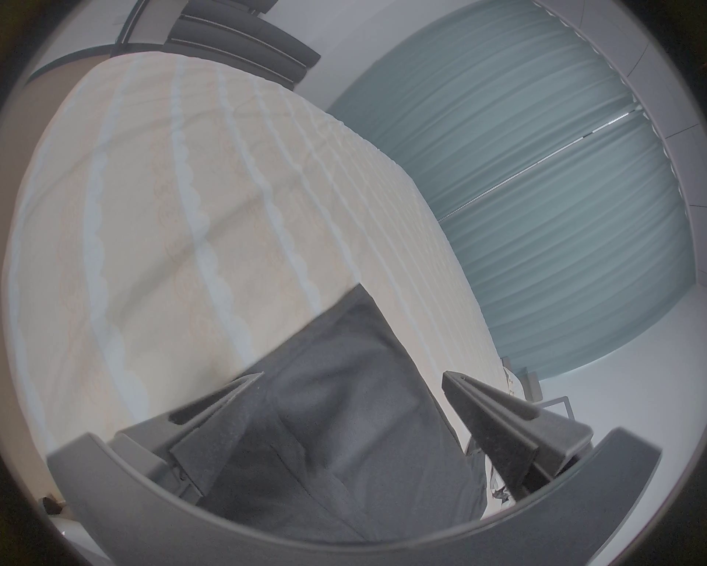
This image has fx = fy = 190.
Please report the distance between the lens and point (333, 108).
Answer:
1.579 m
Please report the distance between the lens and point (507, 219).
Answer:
1.116 m
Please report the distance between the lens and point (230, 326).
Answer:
0.114 m
